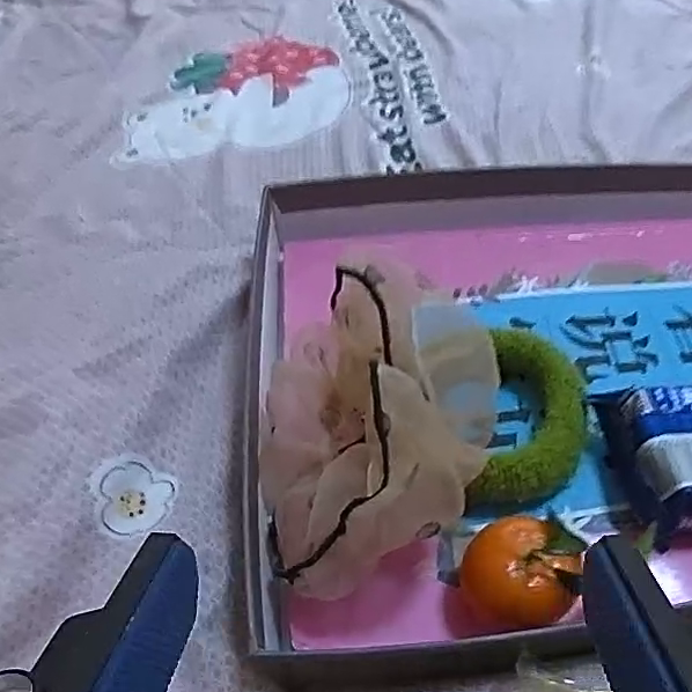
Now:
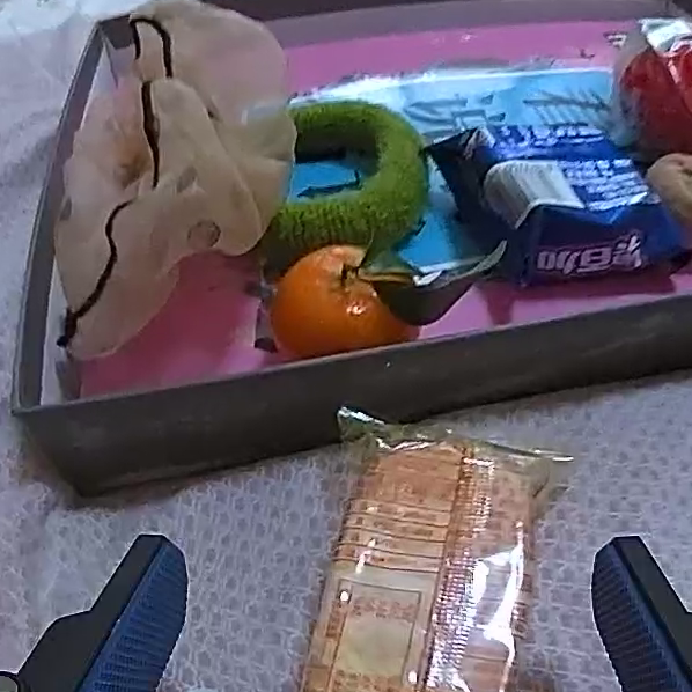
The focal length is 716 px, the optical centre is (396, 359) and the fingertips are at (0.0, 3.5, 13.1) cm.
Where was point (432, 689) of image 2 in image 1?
out of view
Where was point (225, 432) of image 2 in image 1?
[423, 670]
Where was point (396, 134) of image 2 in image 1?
[563, 382]
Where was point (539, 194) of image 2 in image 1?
[685, 473]
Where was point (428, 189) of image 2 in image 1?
[587, 435]
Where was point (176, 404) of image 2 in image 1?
[385, 655]
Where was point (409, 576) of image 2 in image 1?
out of view
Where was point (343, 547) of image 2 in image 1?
out of view
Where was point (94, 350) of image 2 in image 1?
[311, 592]
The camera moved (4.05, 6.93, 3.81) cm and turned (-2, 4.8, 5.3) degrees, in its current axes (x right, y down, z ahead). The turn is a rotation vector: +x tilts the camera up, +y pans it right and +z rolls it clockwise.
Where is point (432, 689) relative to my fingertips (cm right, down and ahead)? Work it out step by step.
In image 1: out of view, so can't triangulate
Estimated depth ≈ 11.5 cm
Right of the camera ≈ 0.6 cm
Down from the camera ≈ 5.7 cm
From the fingertips = (right, down, depth) − fingertips = (0.6, 5.7, 11.5) − (0.0, 3.5, 13.1) = (0.6, 2.2, -1.6) cm
If I closed now, would that point be between the fingertips? maybe
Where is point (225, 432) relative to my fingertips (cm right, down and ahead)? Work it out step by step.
In image 1: (423, 670)
Lens distortion: too large to triangulate
Estimated depth ≈ 16.6 cm
Right of the camera = (x − centre x) × depth ÷ focal length = (225 − 396) × 16.6 ÷ 716 = -4.0 cm
Down from the camera = (y − centre y) × depth ÷ focal length = (432 − 359) × 16.6 ÷ 716 = 1.7 cm
From the fingertips = (right, down, depth) − fingertips = (-4.0, 1.7, 16.6) − (0.0, 3.5, 13.1) = (-4.0, -1.8, 3.5) cm
If I closed now, would that point be between the fingertips? no
